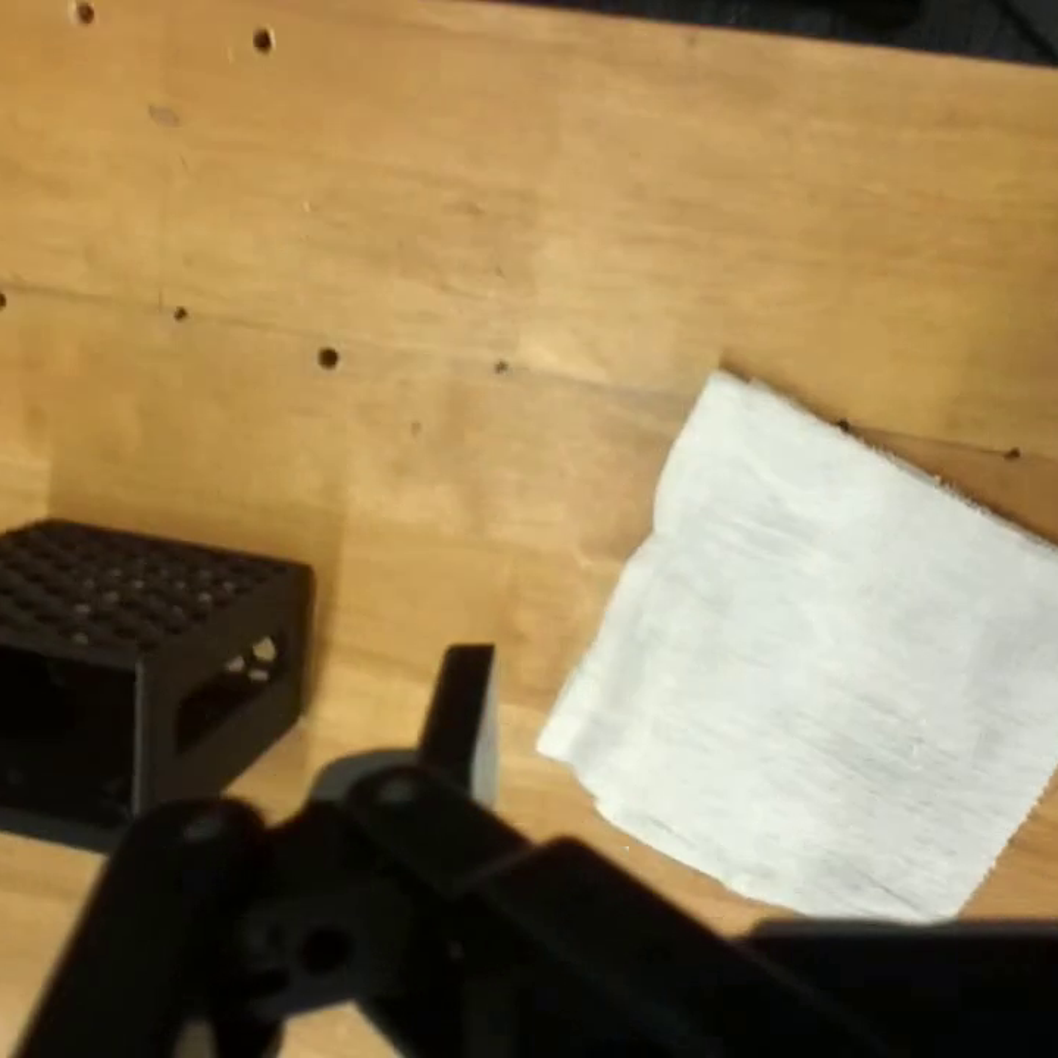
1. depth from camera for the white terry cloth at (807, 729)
It's about 46.5 cm away.
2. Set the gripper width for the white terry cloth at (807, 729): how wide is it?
That'd be about 19.7 cm.
